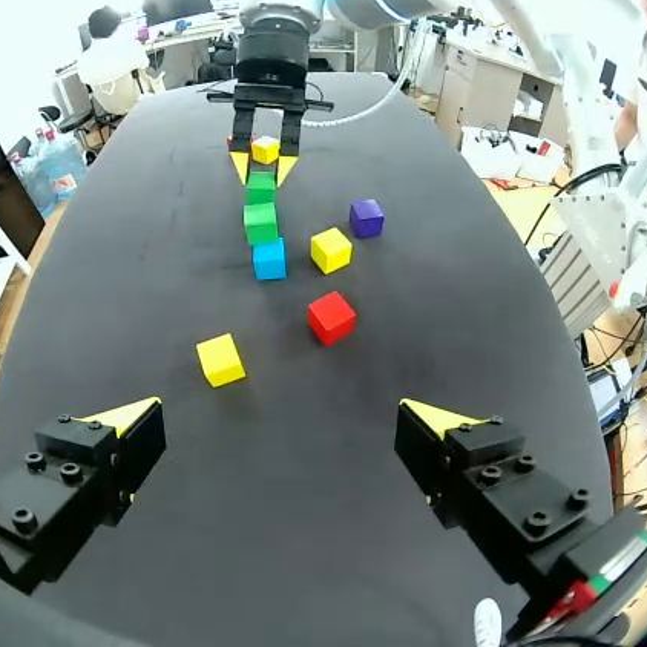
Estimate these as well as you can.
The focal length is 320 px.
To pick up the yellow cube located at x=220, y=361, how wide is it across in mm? 34 mm
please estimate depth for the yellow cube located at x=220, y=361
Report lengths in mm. 250 mm
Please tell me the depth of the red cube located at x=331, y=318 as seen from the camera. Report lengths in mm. 268 mm
